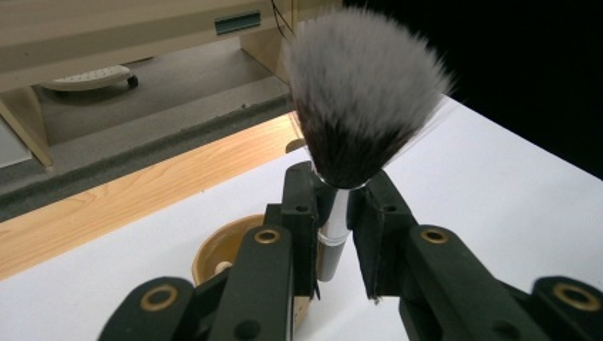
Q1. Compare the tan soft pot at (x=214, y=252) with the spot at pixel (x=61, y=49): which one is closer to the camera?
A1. The tan soft pot at (x=214, y=252) is closer.

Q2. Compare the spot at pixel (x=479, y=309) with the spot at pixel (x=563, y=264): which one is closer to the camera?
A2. The spot at pixel (x=479, y=309) is closer.

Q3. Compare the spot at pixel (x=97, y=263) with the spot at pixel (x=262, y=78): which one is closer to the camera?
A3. The spot at pixel (x=97, y=263) is closer.

